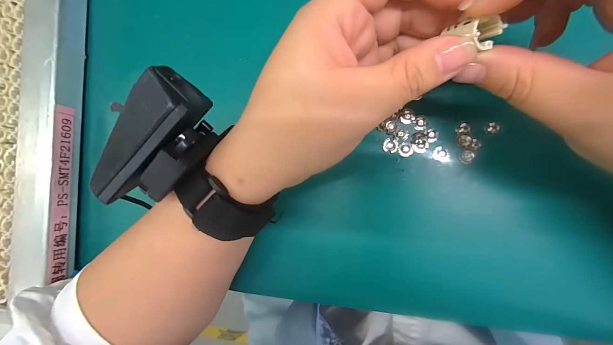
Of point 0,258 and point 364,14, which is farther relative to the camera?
point 0,258

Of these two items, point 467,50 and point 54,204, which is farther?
point 54,204

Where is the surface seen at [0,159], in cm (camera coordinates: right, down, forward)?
(-27.0, -1.1, 23.9)

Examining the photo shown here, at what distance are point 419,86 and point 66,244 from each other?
0.30 metres

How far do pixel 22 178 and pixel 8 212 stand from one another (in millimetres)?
36

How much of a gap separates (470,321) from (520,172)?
0.15m

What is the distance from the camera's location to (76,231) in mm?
248

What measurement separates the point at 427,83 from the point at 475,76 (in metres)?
0.02

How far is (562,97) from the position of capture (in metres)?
0.10

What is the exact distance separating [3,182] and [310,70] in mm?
301

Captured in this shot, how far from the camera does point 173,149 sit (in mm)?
122

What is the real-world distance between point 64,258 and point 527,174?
0.38m

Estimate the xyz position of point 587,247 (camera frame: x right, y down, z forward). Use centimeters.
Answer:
(19.4, 5.2, 18.7)

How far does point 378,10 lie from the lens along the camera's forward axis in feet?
0.40

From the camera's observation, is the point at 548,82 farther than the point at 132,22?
No

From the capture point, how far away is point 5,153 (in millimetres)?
238

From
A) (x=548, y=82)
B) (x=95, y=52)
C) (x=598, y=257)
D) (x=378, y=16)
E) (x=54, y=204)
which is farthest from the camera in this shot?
(x=95, y=52)

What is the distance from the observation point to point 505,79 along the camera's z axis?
0.367ft

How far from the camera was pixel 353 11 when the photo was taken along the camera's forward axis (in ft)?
0.36

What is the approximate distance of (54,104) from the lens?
0.23m

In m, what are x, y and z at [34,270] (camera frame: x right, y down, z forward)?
(-0.224, 0.080, 0.223)

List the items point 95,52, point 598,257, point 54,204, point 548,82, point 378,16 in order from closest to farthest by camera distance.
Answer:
1. point 548,82
2. point 378,16
3. point 598,257
4. point 54,204
5. point 95,52

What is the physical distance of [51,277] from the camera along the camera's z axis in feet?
0.74
